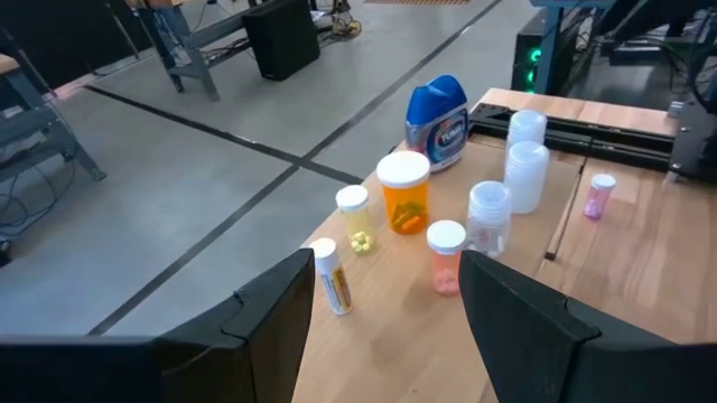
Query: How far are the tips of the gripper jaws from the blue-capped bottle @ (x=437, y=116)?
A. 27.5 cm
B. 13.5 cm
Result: A
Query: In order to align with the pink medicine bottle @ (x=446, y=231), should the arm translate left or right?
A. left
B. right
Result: B
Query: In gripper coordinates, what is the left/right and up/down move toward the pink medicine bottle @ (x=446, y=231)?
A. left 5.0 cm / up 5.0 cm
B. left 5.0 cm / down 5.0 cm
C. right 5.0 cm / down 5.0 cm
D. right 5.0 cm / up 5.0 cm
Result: C
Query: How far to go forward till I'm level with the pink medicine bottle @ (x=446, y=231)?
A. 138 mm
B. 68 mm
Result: A
